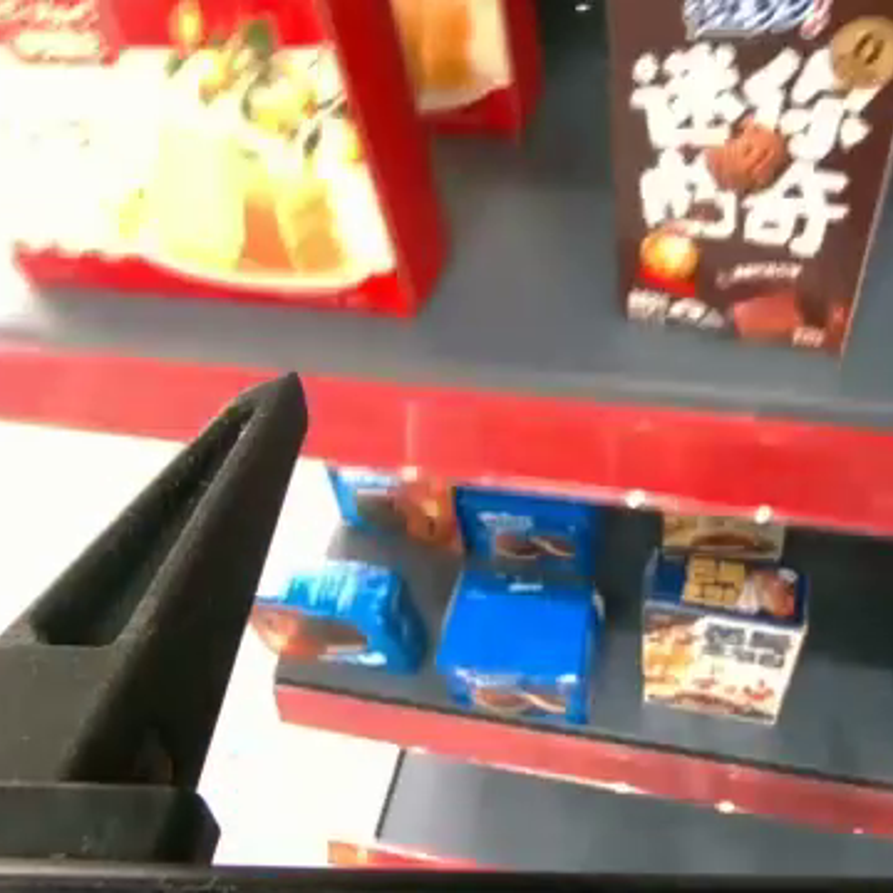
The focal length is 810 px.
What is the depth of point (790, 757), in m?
0.583
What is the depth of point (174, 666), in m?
0.085
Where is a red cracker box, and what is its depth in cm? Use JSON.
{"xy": [194, 150], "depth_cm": 29.1}
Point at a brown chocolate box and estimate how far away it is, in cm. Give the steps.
Location: (762, 85)
Edge pixels: (618, 177), (889, 177)
Apparent size = 889 − 618 = 271 px
Real size ≈ 8.4 cm
Distance = focal length × real size ÷ apparent size = 810 × 8.4 ÷ 271 = 25.1 cm
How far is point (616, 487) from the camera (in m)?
0.319
